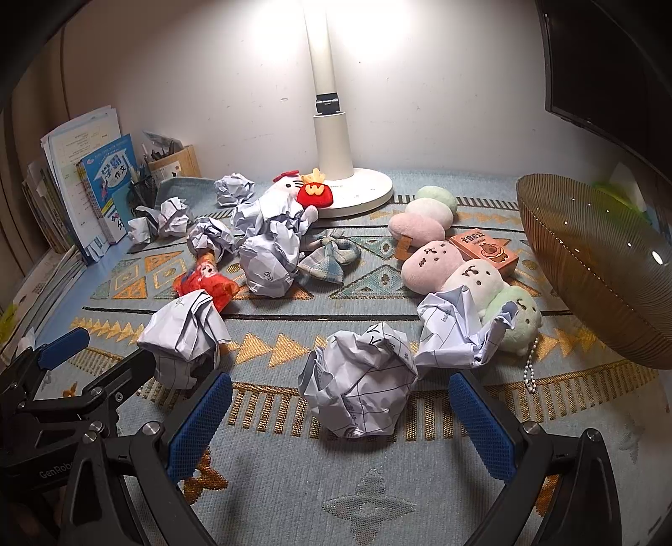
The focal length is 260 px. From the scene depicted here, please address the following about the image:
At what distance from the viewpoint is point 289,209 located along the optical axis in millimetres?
204

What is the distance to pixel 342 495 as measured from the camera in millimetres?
100

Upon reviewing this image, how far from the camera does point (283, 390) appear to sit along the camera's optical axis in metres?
0.147

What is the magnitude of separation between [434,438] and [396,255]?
0.147 metres

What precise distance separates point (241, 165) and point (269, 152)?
2.42 inches

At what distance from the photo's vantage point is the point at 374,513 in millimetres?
91

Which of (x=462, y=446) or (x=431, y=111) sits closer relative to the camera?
(x=462, y=446)

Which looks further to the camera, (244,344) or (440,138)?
(440,138)

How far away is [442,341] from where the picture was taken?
0.122m

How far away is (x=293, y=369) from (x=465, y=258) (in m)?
0.161

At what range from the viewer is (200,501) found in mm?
96

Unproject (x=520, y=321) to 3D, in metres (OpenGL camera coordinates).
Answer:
(0.110, -0.014, -0.129)

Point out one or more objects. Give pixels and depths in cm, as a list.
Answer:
- small orange box [483, 248]: 19.4 cm

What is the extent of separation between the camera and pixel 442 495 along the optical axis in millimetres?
92

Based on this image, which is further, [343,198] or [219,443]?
[343,198]

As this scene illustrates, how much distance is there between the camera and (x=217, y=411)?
0.291ft

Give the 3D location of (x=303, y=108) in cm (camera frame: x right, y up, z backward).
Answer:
(-5.7, 30.2, -32.9)

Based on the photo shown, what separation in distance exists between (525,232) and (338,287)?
0.167m
